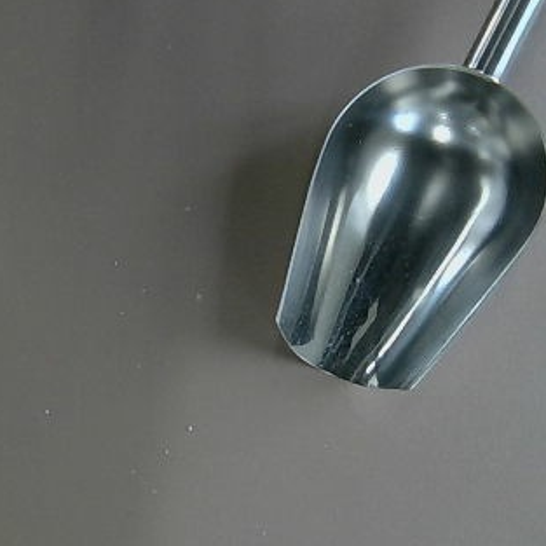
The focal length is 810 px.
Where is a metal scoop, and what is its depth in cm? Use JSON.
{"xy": [428, 184], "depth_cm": 36.3}
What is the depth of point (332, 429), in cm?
38.8
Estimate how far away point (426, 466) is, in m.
0.386
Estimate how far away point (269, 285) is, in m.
0.388
